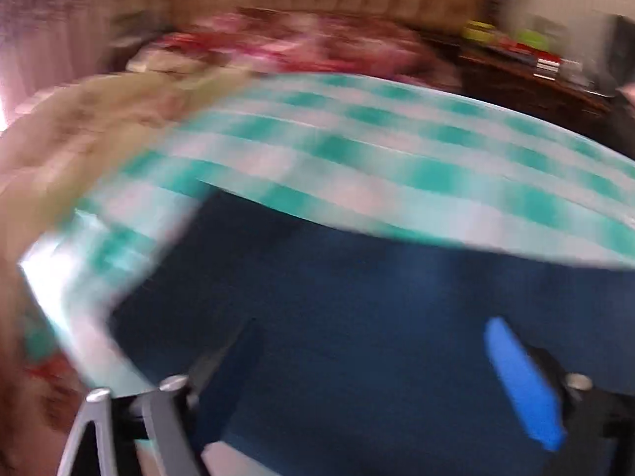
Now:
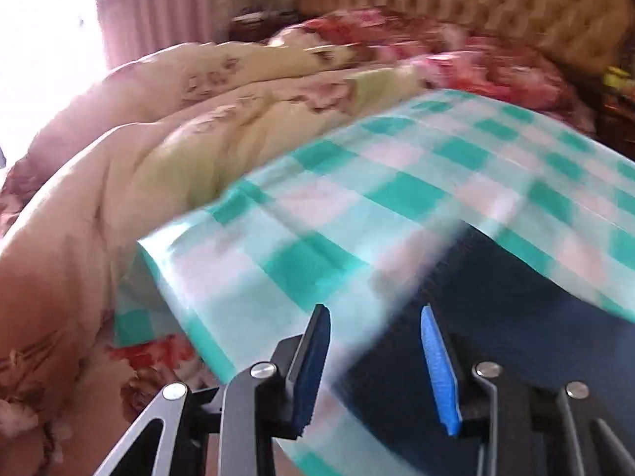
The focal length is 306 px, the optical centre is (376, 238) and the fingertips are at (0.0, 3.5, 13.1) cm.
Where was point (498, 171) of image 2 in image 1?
[289, 137]
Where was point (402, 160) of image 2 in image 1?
[198, 149]
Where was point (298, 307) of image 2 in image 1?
[102, 283]
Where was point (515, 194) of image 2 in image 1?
[299, 153]
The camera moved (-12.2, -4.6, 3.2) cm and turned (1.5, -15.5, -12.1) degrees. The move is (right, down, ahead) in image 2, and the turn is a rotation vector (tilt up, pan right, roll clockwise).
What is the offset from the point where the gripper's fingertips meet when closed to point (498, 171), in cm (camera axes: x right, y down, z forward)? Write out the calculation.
Match in image 1: (289, 137)
Lens distortion: too large to triangulate
Depth by eye ≈ 31.9 cm
Right of the camera ≈ 13.7 cm
Down from the camera ≈ -7.6 cm
From the fingertips = (right, down, depth) − fingertips = (13.7, -7.6, 31.9) − (0.0, 3.5, 13.1) = (13.7, -11.1, 18.8) cm
Between the fingers? no
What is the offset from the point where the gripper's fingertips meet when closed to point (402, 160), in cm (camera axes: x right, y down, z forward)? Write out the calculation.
Match in image 1: (198, 149)
Lens distortion: too large to triangulate
Depth by eye ≈ 32.0 cm
Right of the camera ≈ 2.8 cm
Down from the camera ≈ -8.4 cm
From the fingertips = (right, down, depth) − fingertips = (2.8, -8.4, 32.0) − (0.0, 3.5, 13.1) = (2.8, -11.9, 18.9) cm
Between the fingers? no
